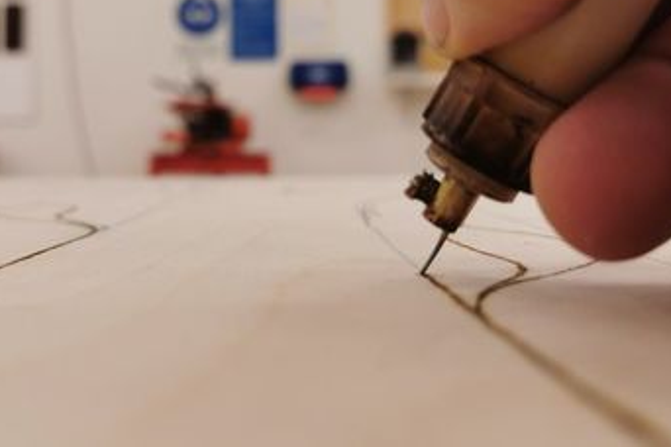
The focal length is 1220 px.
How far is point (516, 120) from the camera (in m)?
1.087
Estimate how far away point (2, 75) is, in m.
5.322
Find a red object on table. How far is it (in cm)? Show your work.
Position in the image: (208, 142)
Endpoints: (163, 136), (267, 155)
Span in pixels = √((267 - 163)² + (155 - 136)²) = 106 px
True span ≈ 40.5 cm
Distance from the camera = focal length · true span / span in pixels = 1220 · 40.5 / 106 = 466.1 cm
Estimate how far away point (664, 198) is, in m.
1.063
